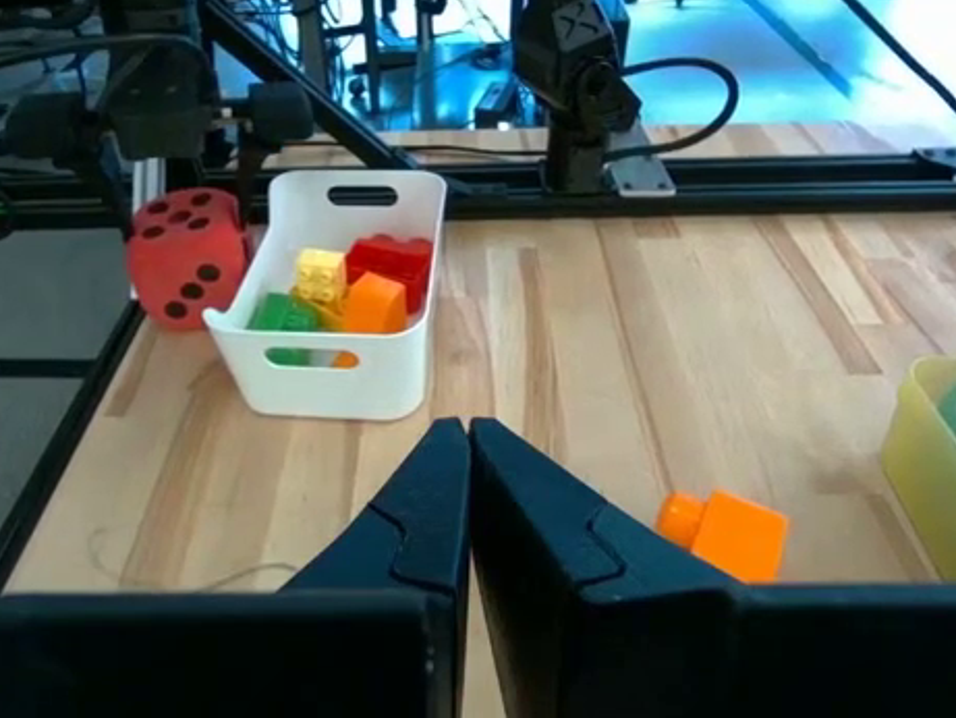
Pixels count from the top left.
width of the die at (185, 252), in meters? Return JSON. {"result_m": 0.085}
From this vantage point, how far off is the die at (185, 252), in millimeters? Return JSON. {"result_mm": 466}
